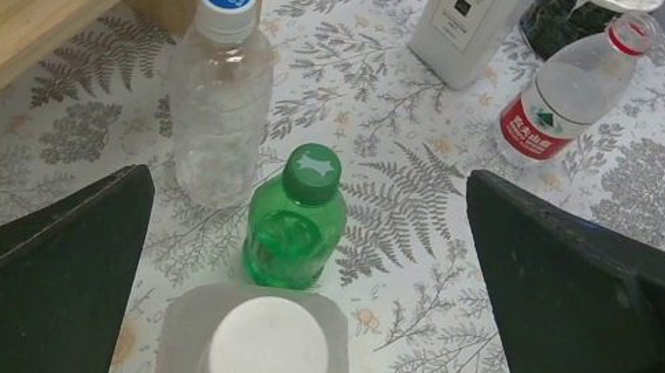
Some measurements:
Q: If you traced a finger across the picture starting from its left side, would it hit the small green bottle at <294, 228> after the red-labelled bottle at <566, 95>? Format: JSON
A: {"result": "no"}
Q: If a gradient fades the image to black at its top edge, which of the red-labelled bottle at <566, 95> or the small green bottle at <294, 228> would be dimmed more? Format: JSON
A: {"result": "the red-labelled bottle"}
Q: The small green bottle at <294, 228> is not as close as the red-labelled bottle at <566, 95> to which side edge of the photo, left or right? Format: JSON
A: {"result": "right"}
